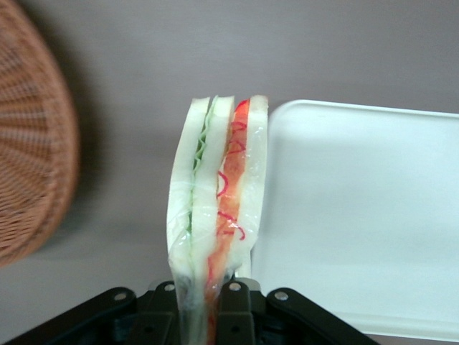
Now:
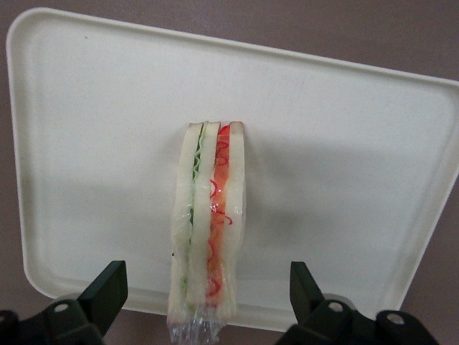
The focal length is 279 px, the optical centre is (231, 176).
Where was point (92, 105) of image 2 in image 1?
[316, 166]
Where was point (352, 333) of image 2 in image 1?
on the gripper
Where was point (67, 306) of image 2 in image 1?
on the gripper
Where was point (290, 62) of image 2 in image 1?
out of view
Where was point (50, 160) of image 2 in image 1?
[273, 212]
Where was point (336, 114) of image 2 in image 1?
out of view
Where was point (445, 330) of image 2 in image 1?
out of view
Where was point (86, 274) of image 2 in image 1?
hidden
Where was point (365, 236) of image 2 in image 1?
out of view
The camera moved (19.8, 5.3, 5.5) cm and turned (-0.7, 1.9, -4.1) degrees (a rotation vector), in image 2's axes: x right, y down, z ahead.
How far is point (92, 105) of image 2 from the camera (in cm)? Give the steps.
In image 1: (316, 166)
Lens distortion: small
With the camera's turn undone = (316, 166) rotated by (0.7, -1.9, 4.1) degrees = (307, 168)
Parallax in x = 307 - 92 = 215 px
Pixels from centre = 307 - 231 = 76 px
Depth = (focal length * move right - pixels from centre * move ahead) / parallax = (279 * 19.8 - 76 * 5.5) / 215 = (5524.2 - 418) / 215 = 5106.2 / 215 = 23.7 cm
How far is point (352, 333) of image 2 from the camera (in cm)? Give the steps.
In image 1: it moves with the camera, so can't triangulate
Depth ≈ 9.7 cm
